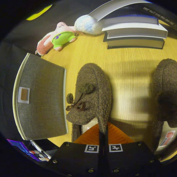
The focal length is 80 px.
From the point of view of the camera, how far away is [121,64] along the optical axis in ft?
0.618

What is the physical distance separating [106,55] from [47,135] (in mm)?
321

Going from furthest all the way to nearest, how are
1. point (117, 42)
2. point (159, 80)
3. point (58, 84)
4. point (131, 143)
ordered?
1. point (58, 84)
2. point (117, 42)
3. point (159, 80)
4. point (131, 143)

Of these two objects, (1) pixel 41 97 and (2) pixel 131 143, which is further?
(1) pixel 41 97

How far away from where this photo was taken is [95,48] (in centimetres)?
25.4

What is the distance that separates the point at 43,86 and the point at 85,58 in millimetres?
174

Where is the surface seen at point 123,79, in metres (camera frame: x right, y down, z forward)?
(0.082, -0.026, 0.179)

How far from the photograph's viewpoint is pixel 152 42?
0.122 meters

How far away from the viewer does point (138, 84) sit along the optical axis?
0.512 ft

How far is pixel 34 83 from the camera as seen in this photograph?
0.603ft

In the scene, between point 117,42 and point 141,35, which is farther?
point 117,42

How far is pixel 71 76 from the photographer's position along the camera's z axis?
28.5cm

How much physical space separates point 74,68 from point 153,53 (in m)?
0.260

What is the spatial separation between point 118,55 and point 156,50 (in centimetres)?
11.7

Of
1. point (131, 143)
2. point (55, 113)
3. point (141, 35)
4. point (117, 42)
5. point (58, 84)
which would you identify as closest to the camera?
point (131, 143)

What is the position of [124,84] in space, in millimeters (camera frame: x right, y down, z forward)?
(84, -12, 175)

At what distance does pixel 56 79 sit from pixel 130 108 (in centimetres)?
24.5

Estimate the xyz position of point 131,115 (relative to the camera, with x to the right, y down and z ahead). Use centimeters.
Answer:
(9.4, 6.9, 15.2)

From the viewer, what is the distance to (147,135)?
116mm

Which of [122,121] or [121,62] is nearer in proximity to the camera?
[122,121]

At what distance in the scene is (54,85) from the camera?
24.8 cm

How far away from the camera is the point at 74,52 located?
31.7 cm

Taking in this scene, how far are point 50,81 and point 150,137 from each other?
0.328 m
